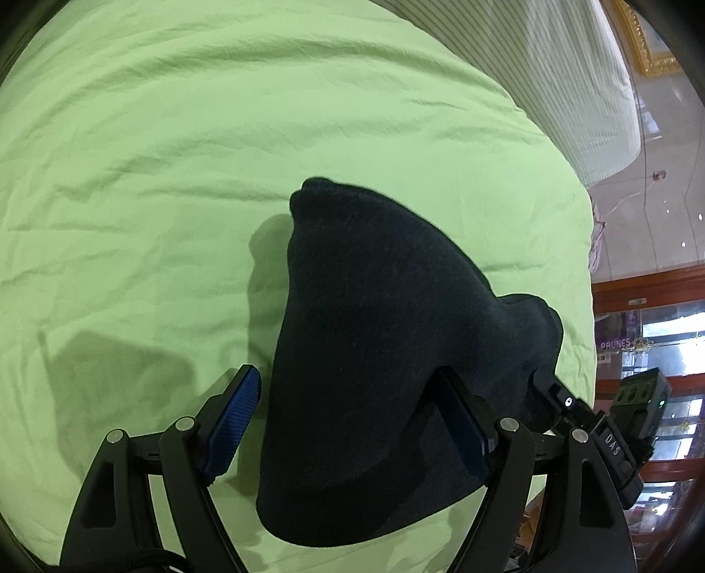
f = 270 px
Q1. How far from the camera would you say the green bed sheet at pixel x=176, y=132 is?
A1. about 0.102 metres

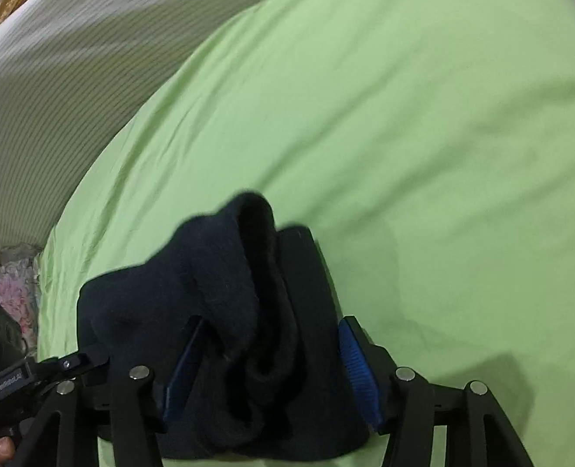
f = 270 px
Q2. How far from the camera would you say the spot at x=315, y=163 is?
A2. about 0.188 metres

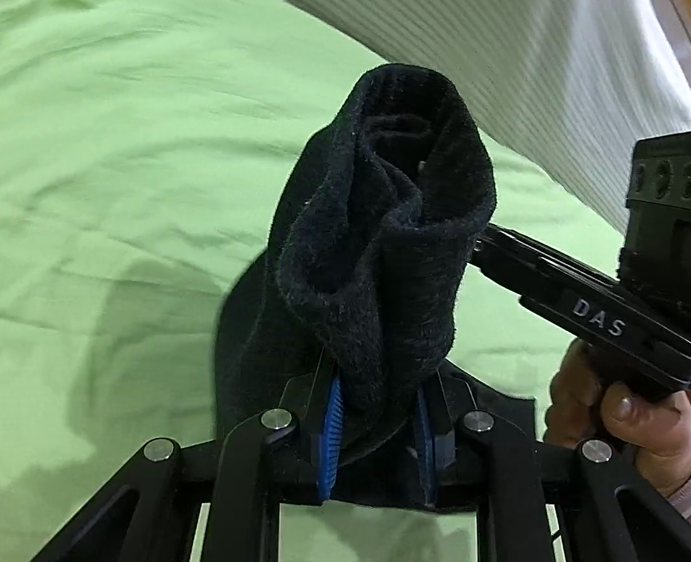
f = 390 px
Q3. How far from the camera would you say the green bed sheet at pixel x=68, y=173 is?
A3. about 0.222 metres

